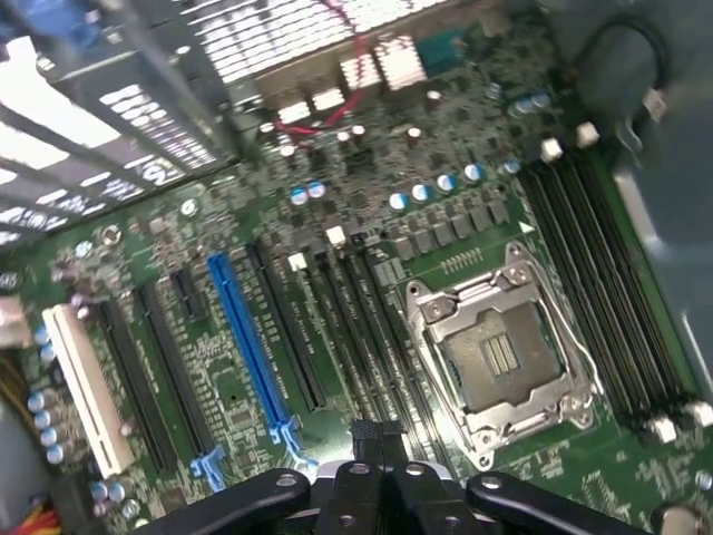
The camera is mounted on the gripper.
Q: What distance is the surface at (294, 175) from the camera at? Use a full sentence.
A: The surface at (294, 175) has a depth from the camera of 22.9 cm.
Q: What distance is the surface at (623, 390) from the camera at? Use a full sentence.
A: The surface at (623, 390) has a depth from the camera of 22.6 cm.
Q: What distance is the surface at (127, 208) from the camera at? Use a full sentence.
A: The surface at (127, 208) has a depth from the camera of 22.8 cm.
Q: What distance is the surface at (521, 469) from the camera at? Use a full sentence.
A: The surface at (521, 469) has a depth from the camera of 22.4 cm.
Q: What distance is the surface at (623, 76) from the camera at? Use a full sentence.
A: The surface at (623, 76) has a depth from the camera of 19.8 cm.
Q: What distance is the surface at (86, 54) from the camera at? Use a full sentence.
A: The surface at (86, 54) has a depth from the camera of 11.9 cm.
